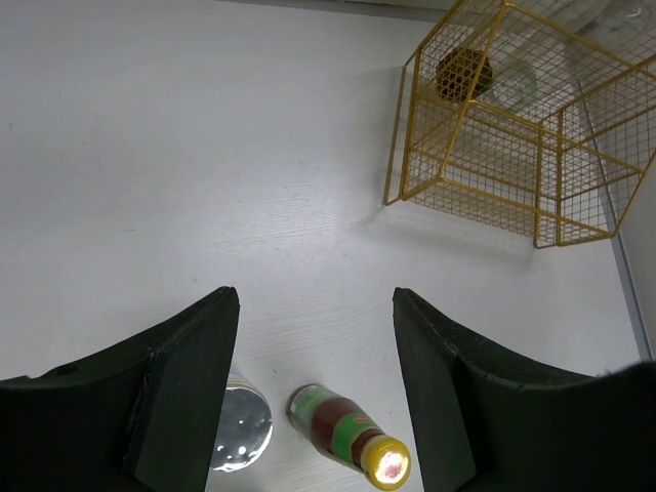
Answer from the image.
What depth would a depth sensor at the camera report for the surface at (231,343)? In cm, please. Leave out the unit.
=> 13.8
What's the depth of the surface at (383,115) in this frame? In cm, please. Leave out the unit.
=> 53.6
What's the depth to the surface at (559,26)? In cm, please. Leave out the unit.
=> 40.9
Can you tell me which is farther away, the surface at (40,289) or the surface at (571,236)?
=> surface at (571,236)
Please determine how far apart the surface at (571,236) and the surface at (276,245) are. In cm, please. Leave out the unit.
=> 45.2
